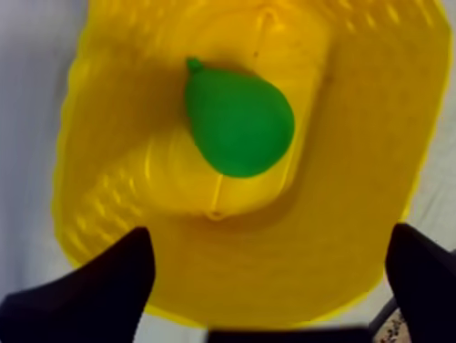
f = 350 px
**Question:** Looking at the green pear near [237, 119], how wide is it? Round it.
**Answer:** 7 cm

**Question:** Please give distance of the green pear near [237, 119] from the yellow basket near [362, 155]. Round it.
**Answer:** 9 cm

